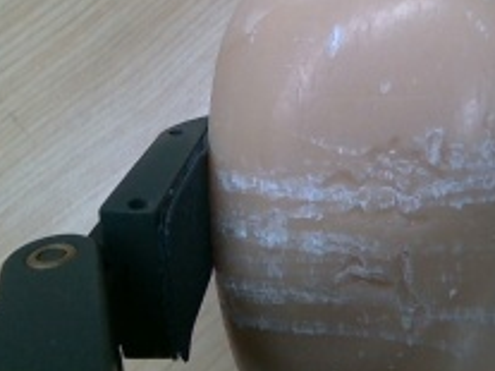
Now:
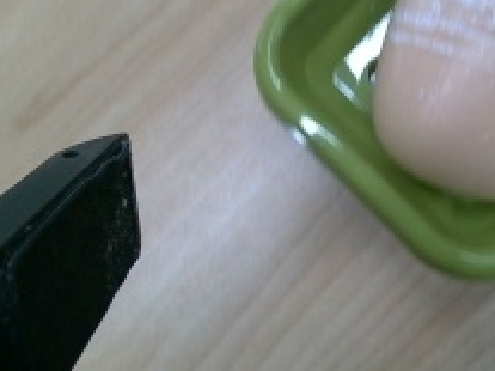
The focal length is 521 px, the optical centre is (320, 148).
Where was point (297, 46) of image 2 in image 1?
out of view
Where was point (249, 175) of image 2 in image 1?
out of view
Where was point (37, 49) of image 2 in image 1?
out of view
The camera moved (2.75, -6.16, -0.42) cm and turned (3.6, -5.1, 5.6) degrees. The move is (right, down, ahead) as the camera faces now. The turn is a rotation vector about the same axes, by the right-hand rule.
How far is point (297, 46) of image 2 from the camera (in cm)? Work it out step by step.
Match in image 1: out of view, so can't triangulate
Depth ≈ 15.0 cm
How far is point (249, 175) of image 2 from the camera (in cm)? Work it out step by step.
Match in image 1: out of view, so can't triangulate
Depth ≈ 17.2 cm
